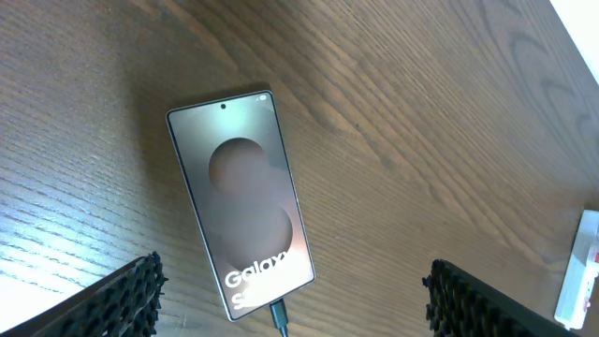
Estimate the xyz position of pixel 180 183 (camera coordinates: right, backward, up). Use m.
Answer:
(-0.084, -0.210, -0.010)

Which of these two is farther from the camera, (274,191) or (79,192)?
(274,191)

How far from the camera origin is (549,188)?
1.603 feet

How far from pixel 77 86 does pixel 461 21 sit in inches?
14.98

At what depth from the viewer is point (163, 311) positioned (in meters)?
0.21

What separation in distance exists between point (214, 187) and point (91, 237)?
0.262 feet

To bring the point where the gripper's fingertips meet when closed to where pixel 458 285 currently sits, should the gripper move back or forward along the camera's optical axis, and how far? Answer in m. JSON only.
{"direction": "back", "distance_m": 0.017}

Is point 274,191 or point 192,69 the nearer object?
point 192,69

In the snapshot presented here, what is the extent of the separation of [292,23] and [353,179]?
144 mm

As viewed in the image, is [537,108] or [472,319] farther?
[537,108]

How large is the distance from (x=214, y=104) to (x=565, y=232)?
633 millimetres

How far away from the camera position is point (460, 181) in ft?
1.20

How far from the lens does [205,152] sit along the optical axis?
0.684 feet

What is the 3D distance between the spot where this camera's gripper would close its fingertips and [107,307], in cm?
5.1

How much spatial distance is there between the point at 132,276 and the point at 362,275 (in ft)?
0.84

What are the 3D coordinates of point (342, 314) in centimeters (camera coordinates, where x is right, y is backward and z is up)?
(3.8, -29.0, -13.9)

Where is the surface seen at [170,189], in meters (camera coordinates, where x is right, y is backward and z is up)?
(-0.090, -0.207, -0.014)

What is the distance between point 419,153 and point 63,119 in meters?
0.31

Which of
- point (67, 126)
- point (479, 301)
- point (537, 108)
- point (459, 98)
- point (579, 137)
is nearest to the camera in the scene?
point (479, 301)

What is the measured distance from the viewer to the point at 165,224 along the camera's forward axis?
20.7 centimetres

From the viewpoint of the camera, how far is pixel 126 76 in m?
0.19

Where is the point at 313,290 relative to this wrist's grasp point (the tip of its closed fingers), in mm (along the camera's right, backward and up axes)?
(11, -176, -75)

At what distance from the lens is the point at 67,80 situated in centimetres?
17.5

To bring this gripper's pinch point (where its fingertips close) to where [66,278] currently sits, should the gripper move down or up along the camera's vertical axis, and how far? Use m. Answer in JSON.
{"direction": "down", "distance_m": 0.033}

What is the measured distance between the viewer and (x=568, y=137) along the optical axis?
50.9cm

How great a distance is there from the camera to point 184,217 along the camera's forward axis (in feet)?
0.70

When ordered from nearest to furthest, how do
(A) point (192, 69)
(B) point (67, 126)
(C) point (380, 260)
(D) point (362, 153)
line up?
(B) point (67, 126), (A) point (192, 69), (D) point (362, 153), (C) point (380, 260)
